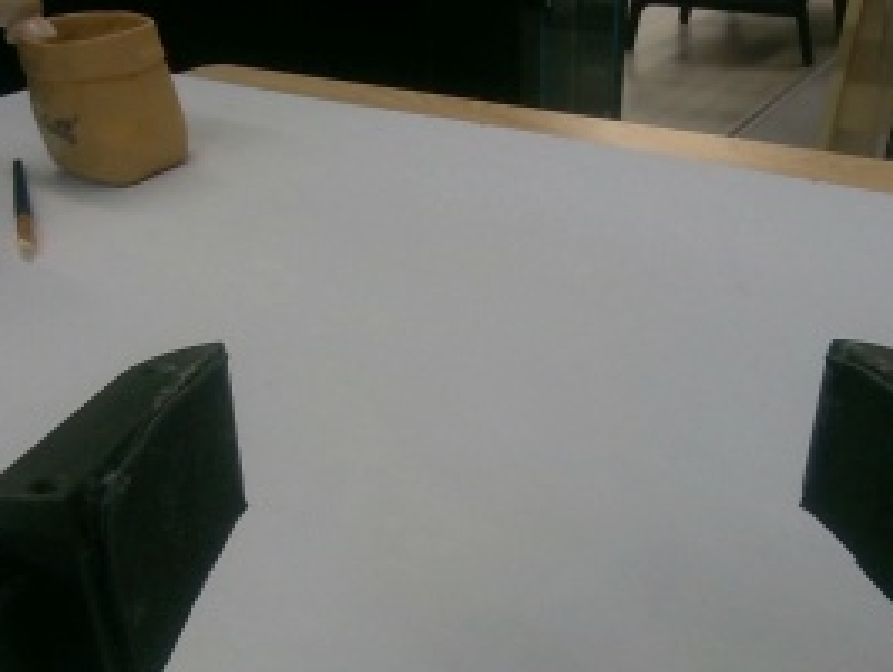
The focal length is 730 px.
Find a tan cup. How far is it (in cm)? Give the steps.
Location: (109, 119)
Edges: (38, 116), (170, 77)
Span in the image = √((170 - 38)² + (116 - 77)²) = 138 px
True span ≈ 7.4 cm
Distance = focal length × true span / span in the image = 730 × 7.4 / 138 = 39.1 cm
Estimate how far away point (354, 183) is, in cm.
39.9
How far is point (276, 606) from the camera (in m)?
0.184
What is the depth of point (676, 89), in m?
2.863
